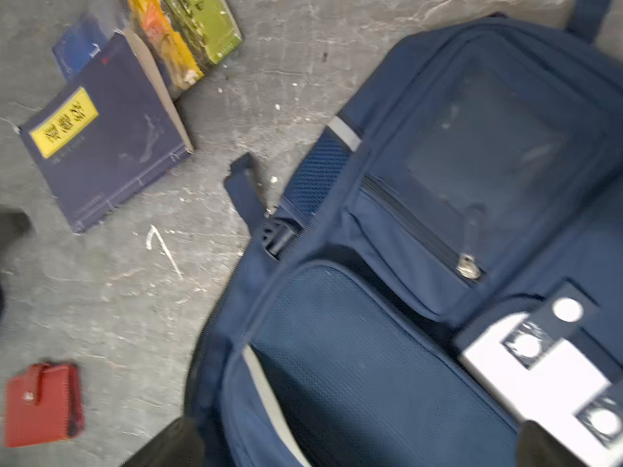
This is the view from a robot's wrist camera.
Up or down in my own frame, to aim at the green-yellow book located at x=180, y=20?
It's up.
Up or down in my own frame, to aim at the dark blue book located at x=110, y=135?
It's up.
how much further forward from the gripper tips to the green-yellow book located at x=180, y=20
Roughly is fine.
That'd be 0.35 metres.
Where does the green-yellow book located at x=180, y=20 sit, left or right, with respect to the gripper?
Pretty sure it's left.
